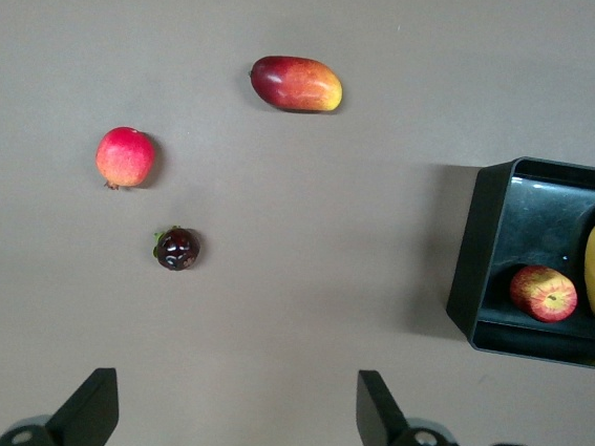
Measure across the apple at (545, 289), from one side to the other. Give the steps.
Physical size ≈ 6.7 cm
Opposite edges: (530, 315), (557, 271)
Size in pixels = sqrt((557 - 530)^2 + (315 - 271)^2) = 52 px
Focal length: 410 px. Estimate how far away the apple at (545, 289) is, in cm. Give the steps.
Depth = focal length * physical size / size in pixels = 410 * 6.7 / 52 = 52.8 cm
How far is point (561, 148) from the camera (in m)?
0.564
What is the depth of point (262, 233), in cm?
60.0
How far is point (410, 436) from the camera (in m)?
0.106
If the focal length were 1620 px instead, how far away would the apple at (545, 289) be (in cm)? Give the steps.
Depth = focal length * physical size / size in pixels = 1620 * 6.7 / 52 = 208.7 cm
